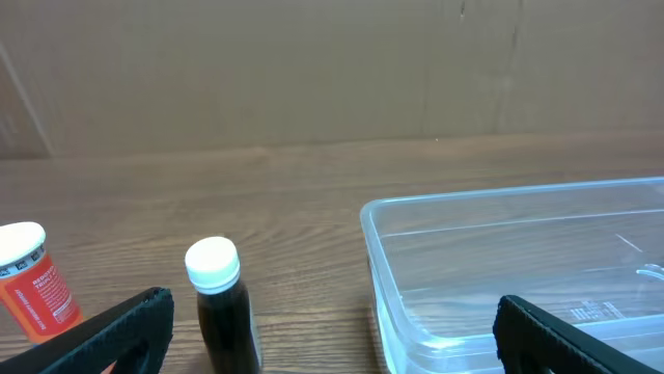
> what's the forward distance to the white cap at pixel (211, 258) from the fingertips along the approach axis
8.7 cm.
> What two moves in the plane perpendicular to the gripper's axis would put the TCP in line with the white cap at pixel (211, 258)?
7.1 cm left / 5.1 cm down.
